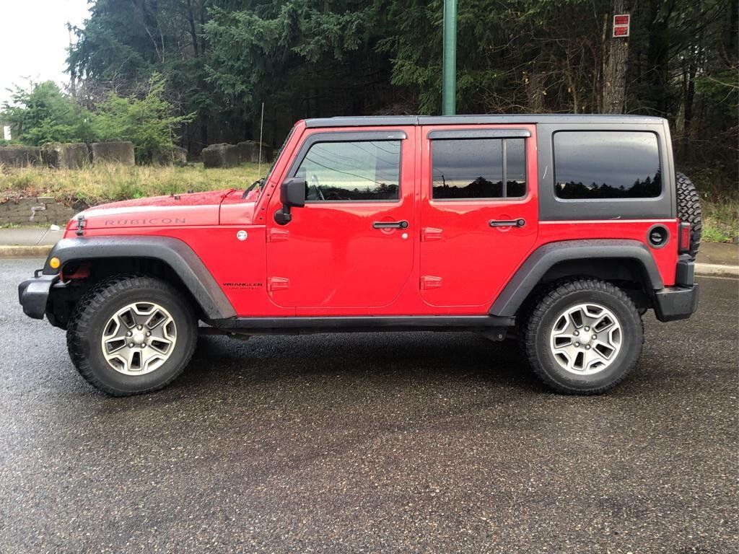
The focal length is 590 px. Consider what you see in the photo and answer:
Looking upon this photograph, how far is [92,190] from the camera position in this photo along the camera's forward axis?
12.1 metres

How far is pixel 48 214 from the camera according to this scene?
11648 millimetres

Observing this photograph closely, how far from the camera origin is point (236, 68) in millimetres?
22109

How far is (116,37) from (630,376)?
33486 millimetres

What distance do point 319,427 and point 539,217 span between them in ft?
6.56

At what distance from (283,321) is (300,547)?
5.94ft

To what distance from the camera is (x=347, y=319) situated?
4.04 metres

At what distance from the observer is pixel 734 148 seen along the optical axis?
13914 mm

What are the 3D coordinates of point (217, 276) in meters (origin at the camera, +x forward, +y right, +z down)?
(3.96, -1.03, 0.00)

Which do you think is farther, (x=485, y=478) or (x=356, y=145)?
(x=356, y=145)

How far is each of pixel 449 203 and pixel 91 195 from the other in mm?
10155

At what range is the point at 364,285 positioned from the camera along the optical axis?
4016mm

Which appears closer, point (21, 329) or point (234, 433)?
point (234, 433)

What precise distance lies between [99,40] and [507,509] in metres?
33.4

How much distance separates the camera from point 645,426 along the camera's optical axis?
3590 mm

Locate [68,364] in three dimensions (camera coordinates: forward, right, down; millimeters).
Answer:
(4738, -2428, 708)

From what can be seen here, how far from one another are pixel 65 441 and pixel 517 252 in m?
3.06

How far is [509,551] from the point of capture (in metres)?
2.42

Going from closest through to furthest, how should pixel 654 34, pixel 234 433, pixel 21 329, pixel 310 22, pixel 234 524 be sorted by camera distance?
pixel 234 524, pixel 234 433, pixel 21 329, pixel 654 34, pixel 310 22

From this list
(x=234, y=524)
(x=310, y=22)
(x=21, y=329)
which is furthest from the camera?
(x=310, y=22)

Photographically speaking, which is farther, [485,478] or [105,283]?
[105,283]

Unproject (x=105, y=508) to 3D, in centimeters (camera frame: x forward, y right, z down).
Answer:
(275, -124, 109)

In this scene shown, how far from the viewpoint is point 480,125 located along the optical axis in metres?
4.00
